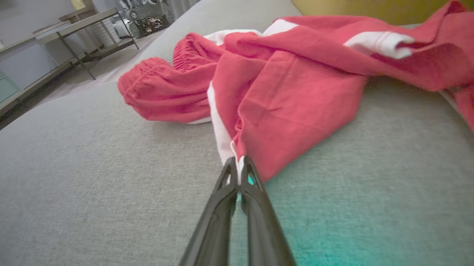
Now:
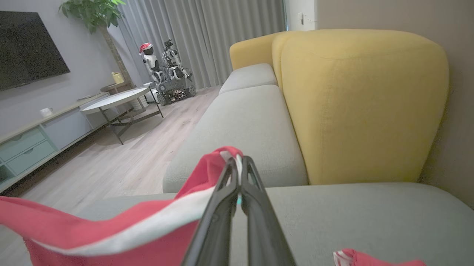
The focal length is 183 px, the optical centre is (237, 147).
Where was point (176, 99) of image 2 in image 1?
[152, 29]
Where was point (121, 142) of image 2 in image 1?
[93, 78]
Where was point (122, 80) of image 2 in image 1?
[83, 5]
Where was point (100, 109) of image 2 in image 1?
[58, 34]
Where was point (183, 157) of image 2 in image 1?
[155, 45]
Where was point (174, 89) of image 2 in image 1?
[149, 17]
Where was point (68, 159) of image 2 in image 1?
[36, 101]
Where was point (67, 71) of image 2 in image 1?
out of view
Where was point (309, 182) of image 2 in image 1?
hidden
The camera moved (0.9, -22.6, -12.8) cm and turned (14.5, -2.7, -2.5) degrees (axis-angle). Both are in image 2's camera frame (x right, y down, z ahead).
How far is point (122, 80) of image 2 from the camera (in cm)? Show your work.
Same point in image 1: (83, 5)
Lens distortion: too large to triangulate
Depth by eye ≈ 280.8 cm
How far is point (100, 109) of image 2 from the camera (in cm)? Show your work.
Same point in image 1: (58, 34)
Lens distortion: too large to triangulate
Depth by eye ≈ 187.9 cm
